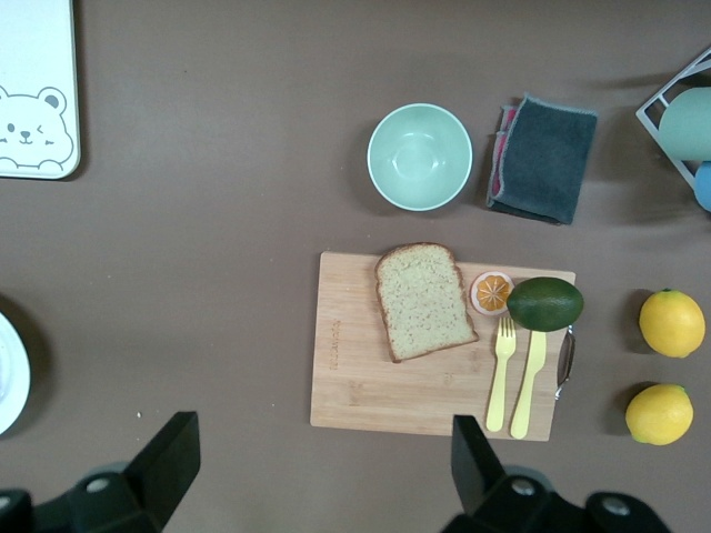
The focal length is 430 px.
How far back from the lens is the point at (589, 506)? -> Approx. 9.8 centimeters.
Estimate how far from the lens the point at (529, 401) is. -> Approx. 57.4 centimeters.
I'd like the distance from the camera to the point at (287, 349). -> Approx. 58.1 centimeters.
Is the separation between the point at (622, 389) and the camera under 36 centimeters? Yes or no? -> No.
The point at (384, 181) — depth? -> Approx. 52.5 centimeters.
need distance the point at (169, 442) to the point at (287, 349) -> Approx. 46.0 centimeters.
